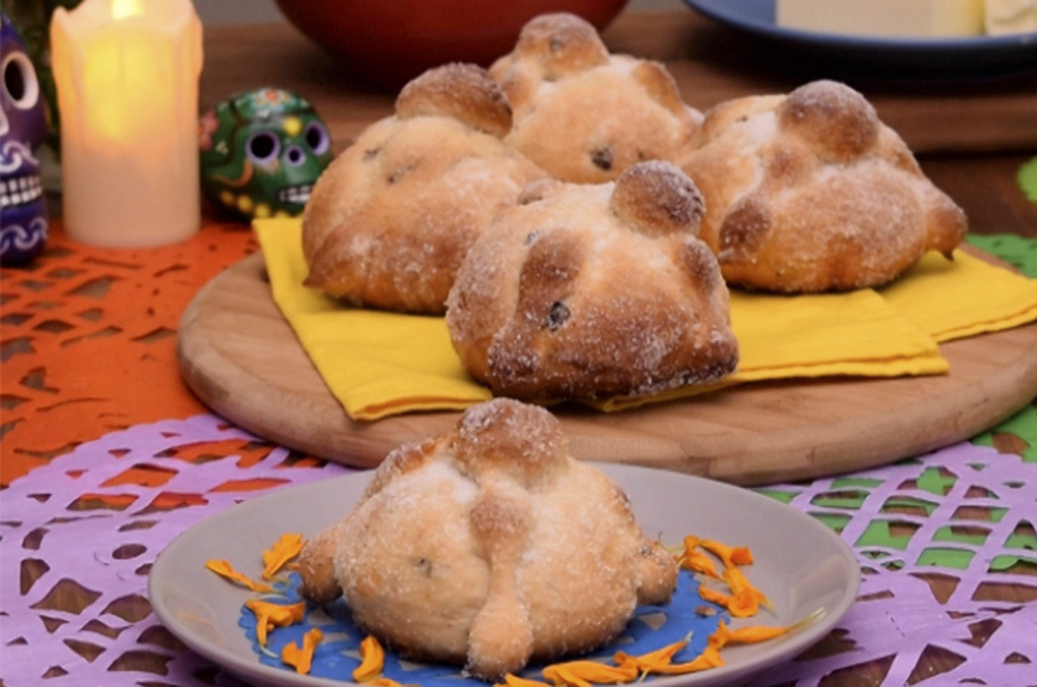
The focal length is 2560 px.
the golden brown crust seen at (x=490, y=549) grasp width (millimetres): 100
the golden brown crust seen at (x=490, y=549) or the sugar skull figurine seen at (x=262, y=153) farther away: sugar skull figurine
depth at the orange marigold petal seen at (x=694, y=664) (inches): 26.5
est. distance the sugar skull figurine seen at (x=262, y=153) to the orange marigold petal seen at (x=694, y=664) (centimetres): 60.0
